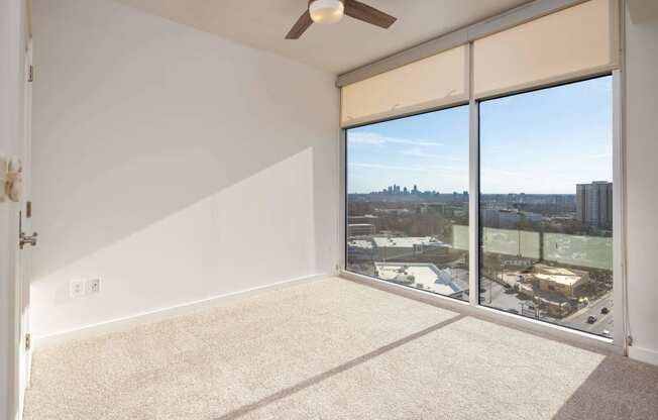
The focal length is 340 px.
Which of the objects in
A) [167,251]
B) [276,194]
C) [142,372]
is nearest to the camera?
[142,372]

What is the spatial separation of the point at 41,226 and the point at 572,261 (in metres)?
3.87

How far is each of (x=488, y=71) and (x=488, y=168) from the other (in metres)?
0.83

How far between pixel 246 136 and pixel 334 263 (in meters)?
1.91

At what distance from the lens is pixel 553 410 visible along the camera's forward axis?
168cm

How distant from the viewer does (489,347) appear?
235 centimetres

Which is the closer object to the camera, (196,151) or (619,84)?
(619,84)

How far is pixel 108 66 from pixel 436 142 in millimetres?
2962

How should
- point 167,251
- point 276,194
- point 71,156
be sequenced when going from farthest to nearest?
point 276,194 → point 167,251 → point 71,156

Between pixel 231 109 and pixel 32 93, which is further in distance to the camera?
pixel 231 109

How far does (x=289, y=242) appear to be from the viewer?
12.5 feet

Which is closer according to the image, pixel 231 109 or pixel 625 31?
pixel 625 31

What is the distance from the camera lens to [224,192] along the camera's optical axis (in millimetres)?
3277

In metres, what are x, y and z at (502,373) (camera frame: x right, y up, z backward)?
(1.04, -0.98, -2.03)

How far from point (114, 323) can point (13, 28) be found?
7.46ft

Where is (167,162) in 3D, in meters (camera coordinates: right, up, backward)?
(-1.41, 0.42, -2.92)

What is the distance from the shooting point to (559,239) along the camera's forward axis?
8.53 ft

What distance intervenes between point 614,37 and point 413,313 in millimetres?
2502

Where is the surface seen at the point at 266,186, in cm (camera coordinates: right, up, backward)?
(-67, 25, -360)

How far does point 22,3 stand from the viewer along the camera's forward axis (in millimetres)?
1558

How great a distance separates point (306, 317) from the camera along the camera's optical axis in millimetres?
2926

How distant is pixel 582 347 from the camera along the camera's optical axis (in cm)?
235

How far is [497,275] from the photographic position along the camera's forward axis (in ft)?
9.75
